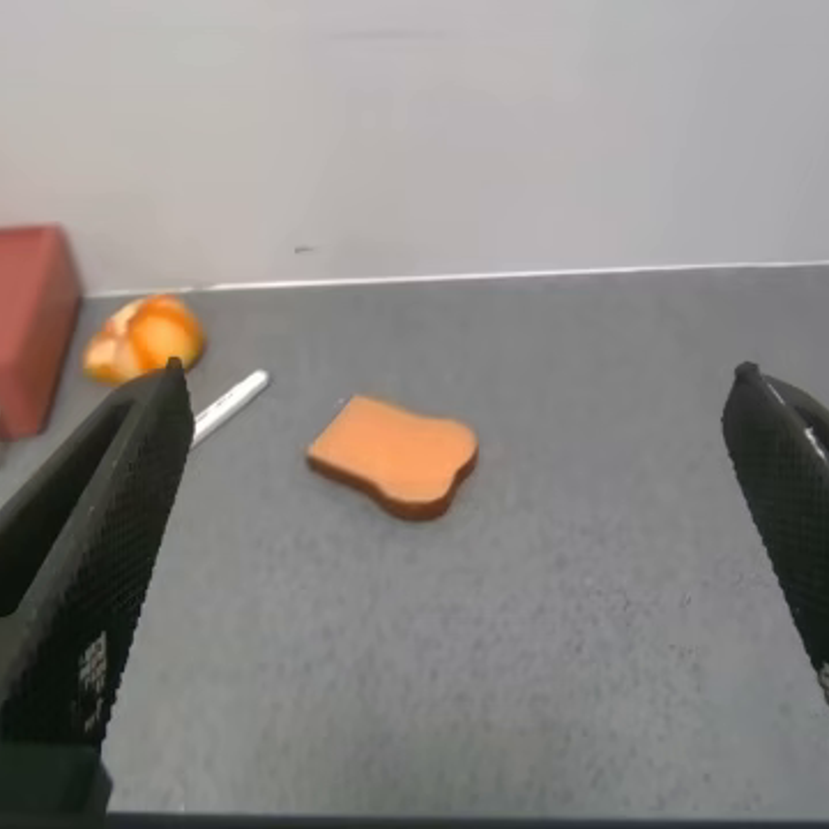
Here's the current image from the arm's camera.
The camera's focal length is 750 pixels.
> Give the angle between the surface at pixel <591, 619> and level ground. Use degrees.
0
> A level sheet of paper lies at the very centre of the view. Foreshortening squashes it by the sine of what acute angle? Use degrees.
43
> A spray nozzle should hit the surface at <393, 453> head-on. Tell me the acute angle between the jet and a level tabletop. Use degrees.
89
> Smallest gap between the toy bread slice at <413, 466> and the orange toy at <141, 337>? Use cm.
15
